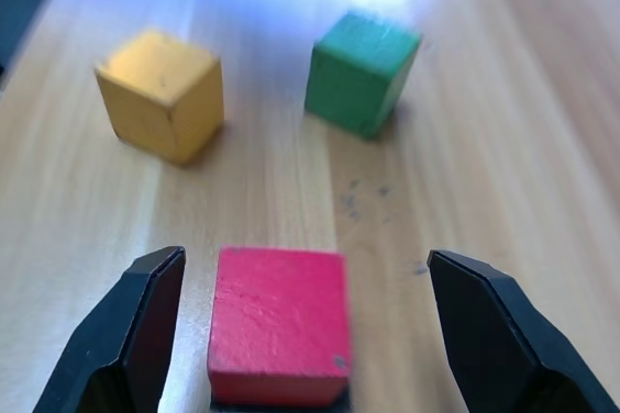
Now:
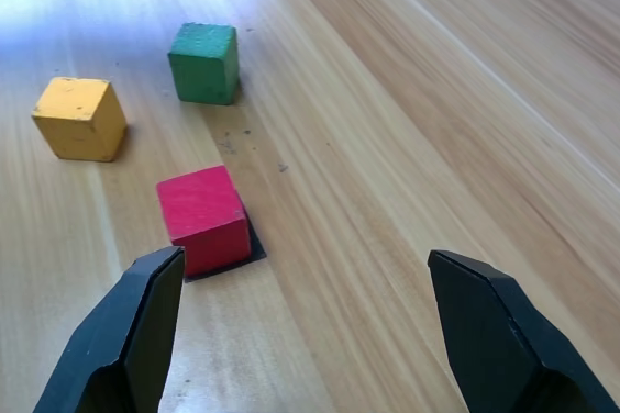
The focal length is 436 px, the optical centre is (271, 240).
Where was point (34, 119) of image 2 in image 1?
[98, 78]
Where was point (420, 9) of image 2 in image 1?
out of view
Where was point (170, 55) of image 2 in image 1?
[316, 51]
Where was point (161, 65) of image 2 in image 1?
[298, 59]
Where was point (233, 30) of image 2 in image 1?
[416, 44]
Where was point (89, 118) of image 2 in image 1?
[170, 102]
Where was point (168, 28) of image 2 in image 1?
[324, 14]
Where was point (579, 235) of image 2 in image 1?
out of view
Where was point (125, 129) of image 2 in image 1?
[218, 128]
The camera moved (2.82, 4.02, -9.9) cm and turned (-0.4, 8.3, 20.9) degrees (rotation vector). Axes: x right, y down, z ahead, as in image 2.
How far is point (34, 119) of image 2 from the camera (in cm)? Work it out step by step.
Match in image 1: (98, 78)
Lens distortion: small
With the camera's turn undone = (98, 78) rotated by (0.4, -8.3, -20.9) degrees = (-32, 152)
Disparity in x = -32 - 34 = -66 px
Pixels from centre = -32 - 271 = -303 px
Depth = (focal length · move right - pixels from centre · move ahead) / disparity = (436 · 2.82 - (-303) · (-9.9)) / (-66) = (1229.52 - 2999.7) / (-66) = -1770.18 / (-66) = 26.8 cm
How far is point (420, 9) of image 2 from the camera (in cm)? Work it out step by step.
Match in image 1: out of view, so can't triangulate
Depth by eye ≈ 38.6 cm
